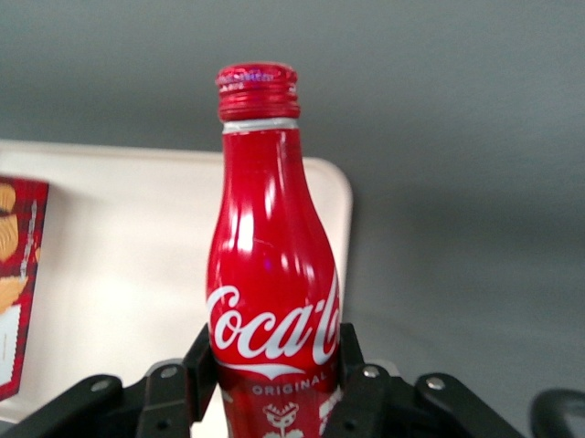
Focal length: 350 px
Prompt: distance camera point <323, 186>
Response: 28.6 cm from the camera.

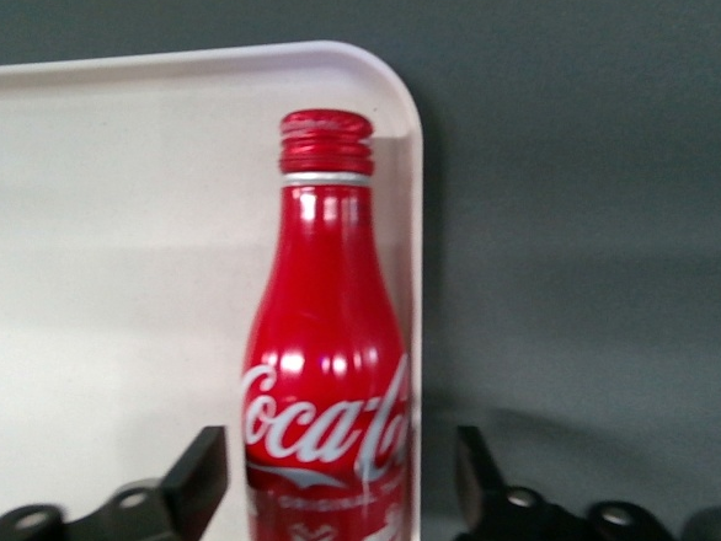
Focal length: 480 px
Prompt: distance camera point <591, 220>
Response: 16.2 cm from the camera.

